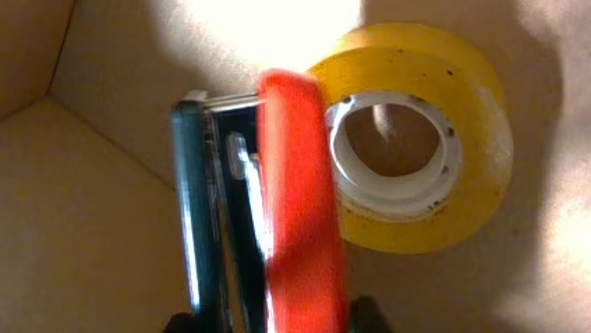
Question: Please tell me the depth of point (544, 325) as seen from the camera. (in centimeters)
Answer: I'd say 14.2 cm.

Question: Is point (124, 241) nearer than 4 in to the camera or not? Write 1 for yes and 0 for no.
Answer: 0

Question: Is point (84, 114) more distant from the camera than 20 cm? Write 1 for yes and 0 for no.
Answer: 0

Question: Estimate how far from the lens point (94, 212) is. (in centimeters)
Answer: Somewhere near 14.0 cm.

